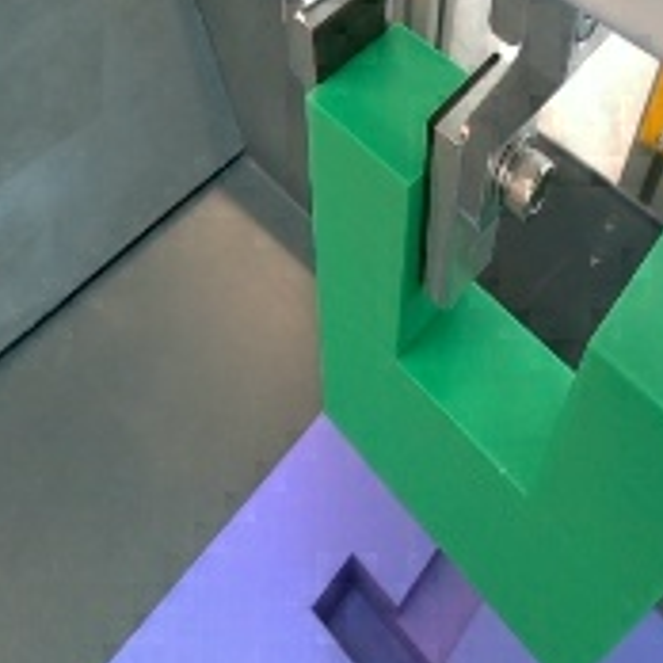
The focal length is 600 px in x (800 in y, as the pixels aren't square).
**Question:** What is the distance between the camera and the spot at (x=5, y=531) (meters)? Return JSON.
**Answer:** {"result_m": 0.414}

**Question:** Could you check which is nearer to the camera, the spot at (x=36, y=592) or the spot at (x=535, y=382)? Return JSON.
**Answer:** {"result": "spot at (x=535, y=382)"}

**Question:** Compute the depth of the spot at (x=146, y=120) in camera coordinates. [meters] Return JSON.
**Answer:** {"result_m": 0.531}

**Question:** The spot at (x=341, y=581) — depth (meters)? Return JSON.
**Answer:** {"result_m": 0.349}

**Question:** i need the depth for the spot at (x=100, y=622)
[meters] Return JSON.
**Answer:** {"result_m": 0.384}

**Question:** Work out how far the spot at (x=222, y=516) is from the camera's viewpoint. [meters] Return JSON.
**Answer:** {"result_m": 0.414}

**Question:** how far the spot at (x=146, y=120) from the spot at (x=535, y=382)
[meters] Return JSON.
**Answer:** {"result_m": 0.461}

